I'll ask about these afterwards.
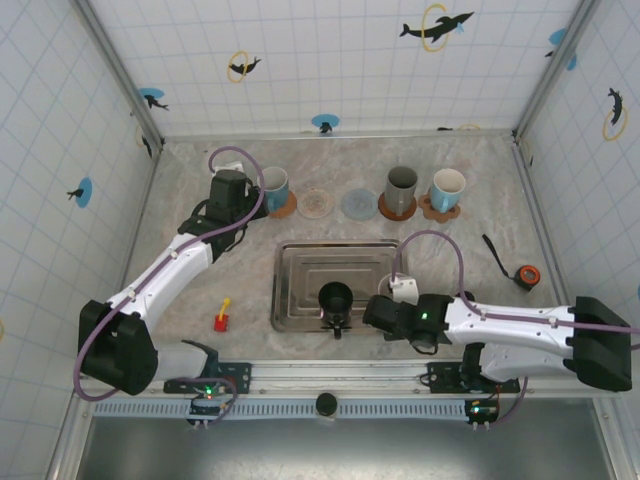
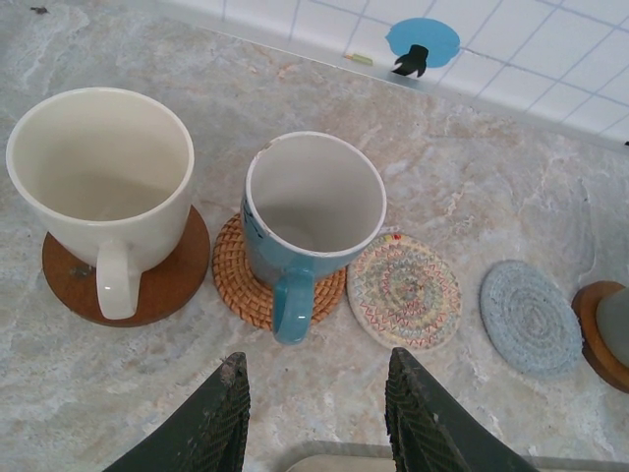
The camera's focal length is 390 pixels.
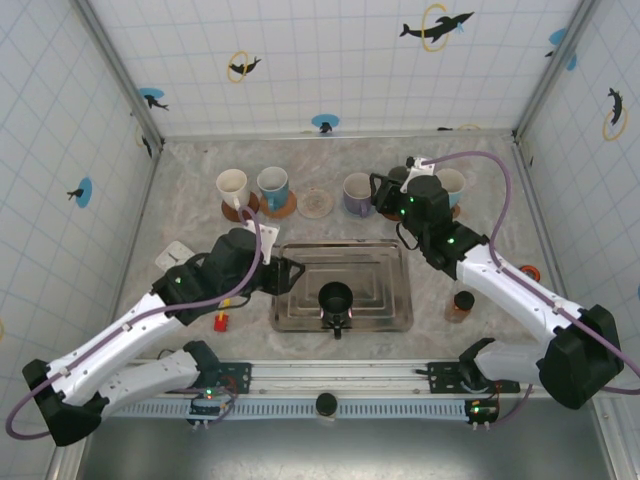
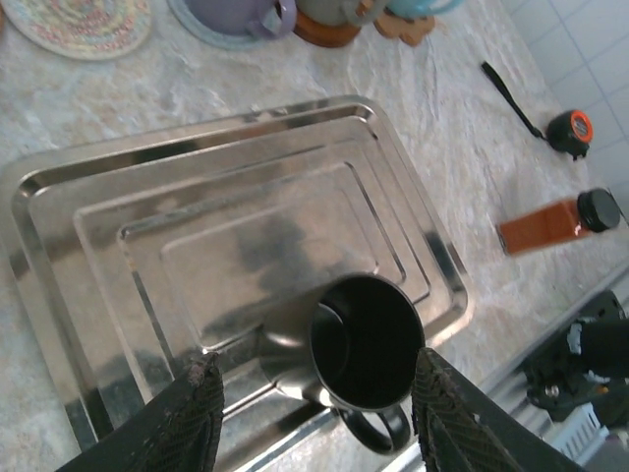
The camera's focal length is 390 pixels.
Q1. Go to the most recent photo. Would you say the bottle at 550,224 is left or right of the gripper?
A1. right

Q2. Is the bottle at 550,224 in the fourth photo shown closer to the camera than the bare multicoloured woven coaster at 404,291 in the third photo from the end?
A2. No.

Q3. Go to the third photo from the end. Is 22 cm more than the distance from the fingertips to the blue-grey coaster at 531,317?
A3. No.

